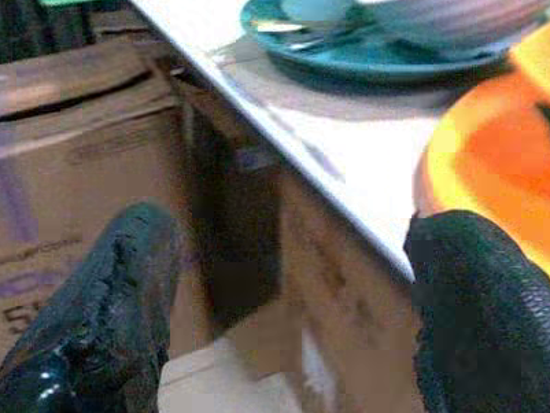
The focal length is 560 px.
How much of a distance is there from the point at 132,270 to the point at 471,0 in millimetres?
284

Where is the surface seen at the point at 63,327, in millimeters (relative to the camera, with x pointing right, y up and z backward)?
(-24, -14, -64)

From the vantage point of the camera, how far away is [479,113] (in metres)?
0.30

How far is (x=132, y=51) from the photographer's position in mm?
843

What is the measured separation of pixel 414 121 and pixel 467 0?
70mm

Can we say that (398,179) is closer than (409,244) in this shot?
No

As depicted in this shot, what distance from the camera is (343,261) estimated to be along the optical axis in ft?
1.83

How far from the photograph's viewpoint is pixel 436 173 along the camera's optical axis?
25.5 centimetres

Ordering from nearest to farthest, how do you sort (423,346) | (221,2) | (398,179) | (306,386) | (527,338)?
1. (527,338)
2. (423,346)
3. (398,179)
4. (221,2)
5. (306,386)

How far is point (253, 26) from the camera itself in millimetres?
392

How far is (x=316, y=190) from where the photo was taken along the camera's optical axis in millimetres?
274

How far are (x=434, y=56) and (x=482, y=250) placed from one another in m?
0.31

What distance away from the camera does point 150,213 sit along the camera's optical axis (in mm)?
95

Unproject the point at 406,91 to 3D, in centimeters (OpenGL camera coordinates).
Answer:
(8.1, 7.1, -34.1)

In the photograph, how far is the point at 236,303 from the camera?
39.57 inches

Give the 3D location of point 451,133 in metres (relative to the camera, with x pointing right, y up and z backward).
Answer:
(0.090, 0.037, -0.283)

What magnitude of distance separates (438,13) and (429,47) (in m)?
0.04

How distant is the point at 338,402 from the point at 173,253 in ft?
2.07

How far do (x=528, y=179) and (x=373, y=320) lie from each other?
0.933 feet

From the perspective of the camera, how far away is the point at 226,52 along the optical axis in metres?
0.42

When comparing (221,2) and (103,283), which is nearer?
(103,283)

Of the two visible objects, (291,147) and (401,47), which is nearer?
(291,147)

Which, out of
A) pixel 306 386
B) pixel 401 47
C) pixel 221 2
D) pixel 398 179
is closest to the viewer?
pixel 398 179
